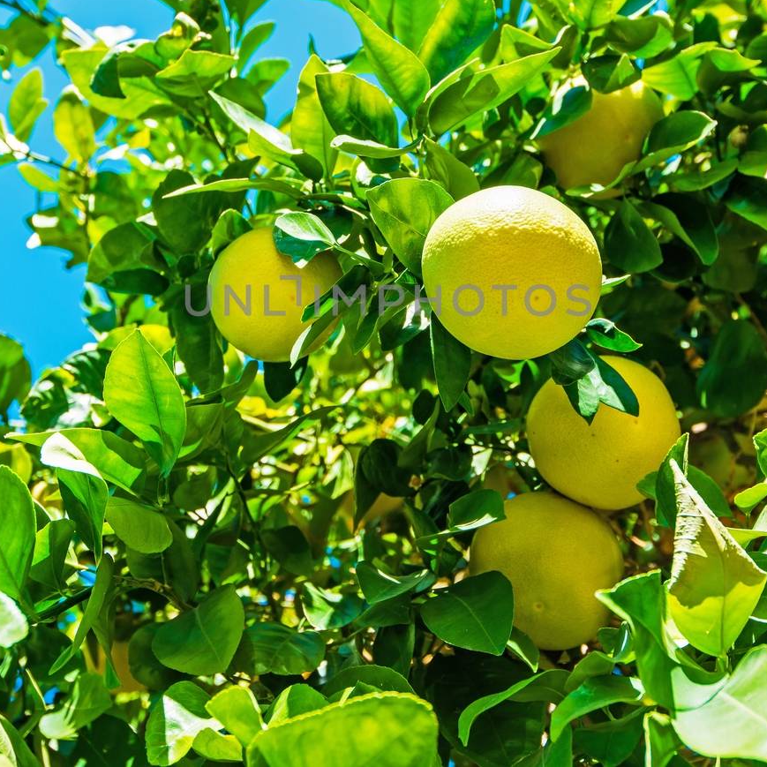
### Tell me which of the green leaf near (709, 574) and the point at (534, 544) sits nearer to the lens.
the green leaf near (709, 574)

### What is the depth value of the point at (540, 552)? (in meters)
around 0.907 meters

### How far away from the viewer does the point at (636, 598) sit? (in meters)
around 0.610 meters

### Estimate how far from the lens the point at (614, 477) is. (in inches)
around 35.9 inches

